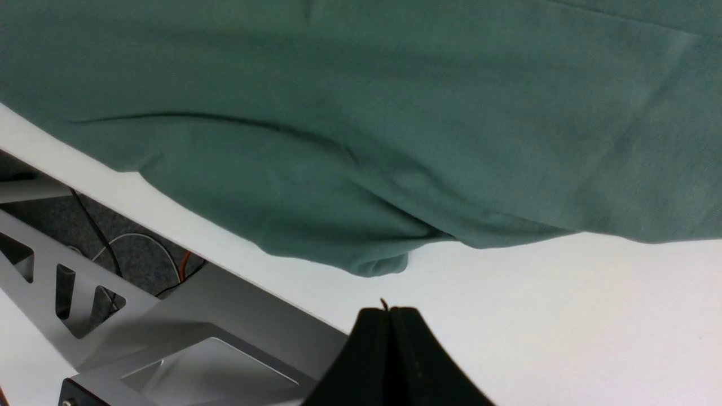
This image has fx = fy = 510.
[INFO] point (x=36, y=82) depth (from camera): 310 mm
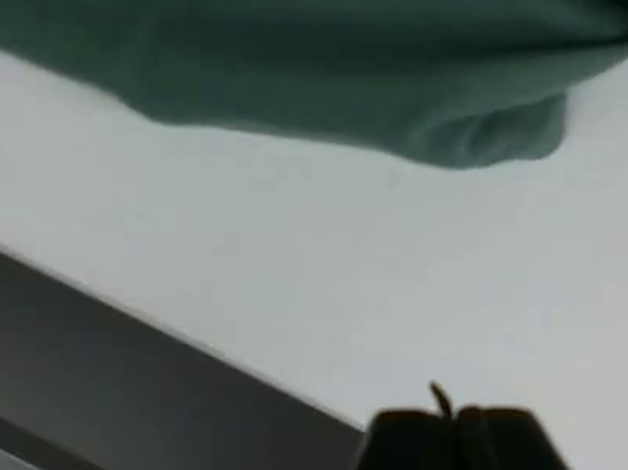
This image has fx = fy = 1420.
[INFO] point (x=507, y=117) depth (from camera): 227 mm
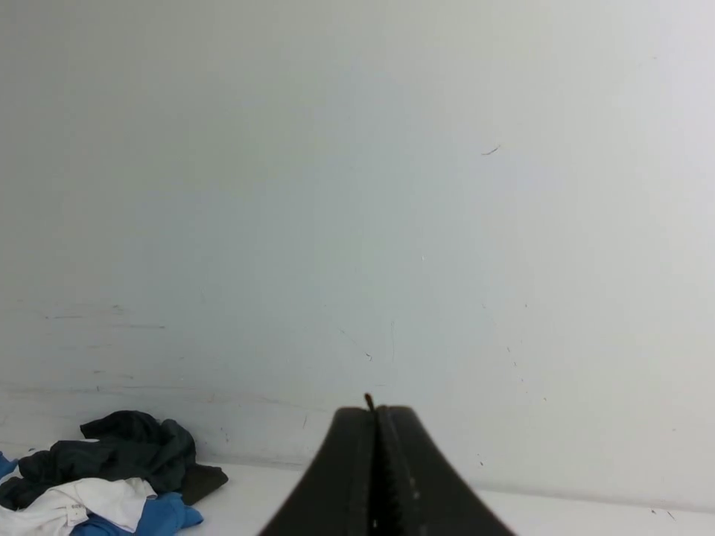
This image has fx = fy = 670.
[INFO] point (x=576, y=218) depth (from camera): 781 mm
